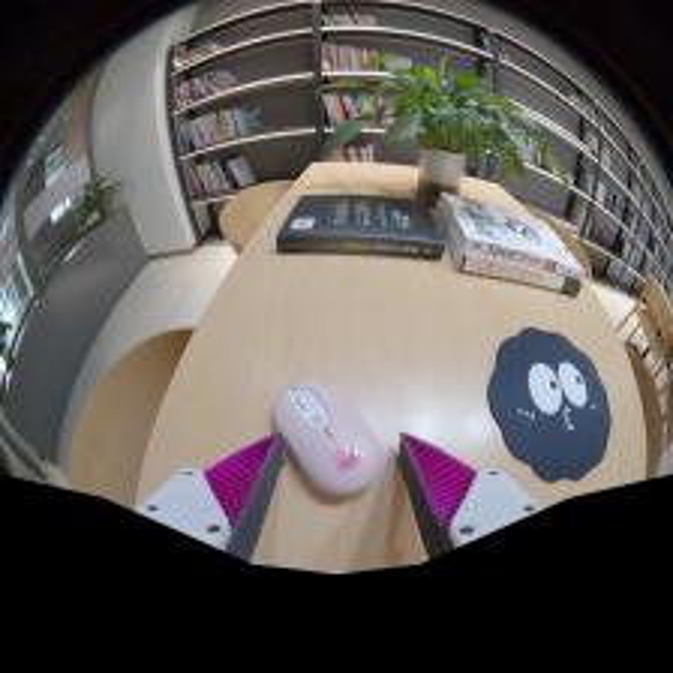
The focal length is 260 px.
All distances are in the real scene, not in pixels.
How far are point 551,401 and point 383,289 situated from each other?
24.6cm

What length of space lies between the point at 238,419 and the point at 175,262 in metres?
2.212

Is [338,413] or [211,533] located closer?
[211,533]

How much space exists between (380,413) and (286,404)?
0.272 ft

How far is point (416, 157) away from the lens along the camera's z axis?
1566 mm

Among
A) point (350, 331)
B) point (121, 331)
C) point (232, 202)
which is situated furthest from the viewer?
point (121, 331)

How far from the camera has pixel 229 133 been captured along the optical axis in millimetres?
1306

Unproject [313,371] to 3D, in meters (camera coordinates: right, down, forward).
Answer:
(-0.022, 0.034, 0.249)

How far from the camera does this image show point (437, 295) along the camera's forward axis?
312 millimetres

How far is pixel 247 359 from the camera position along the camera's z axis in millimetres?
260

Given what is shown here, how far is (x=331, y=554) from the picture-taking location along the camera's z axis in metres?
0.143

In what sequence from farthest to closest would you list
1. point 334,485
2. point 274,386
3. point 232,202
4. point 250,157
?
point 250,157 > point 232,202 > point 274,386 > point 334,485

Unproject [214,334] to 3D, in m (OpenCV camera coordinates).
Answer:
(-0.142, -0.001, 0.282)

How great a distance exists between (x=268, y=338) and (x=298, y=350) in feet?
0.125

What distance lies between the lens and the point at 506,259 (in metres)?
0.317

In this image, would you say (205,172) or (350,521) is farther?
(205,172)

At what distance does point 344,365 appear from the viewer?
0.252 meters

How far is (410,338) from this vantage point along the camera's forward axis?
27.1cm

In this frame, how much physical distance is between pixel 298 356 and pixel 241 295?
12.8 centimetres

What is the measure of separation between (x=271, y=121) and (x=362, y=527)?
7.167ft

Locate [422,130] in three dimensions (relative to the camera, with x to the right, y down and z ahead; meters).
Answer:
(0.139, -0.335, 0.312)

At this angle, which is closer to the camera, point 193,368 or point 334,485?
point 334,485

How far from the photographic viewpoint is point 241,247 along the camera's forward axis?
18.73 inches
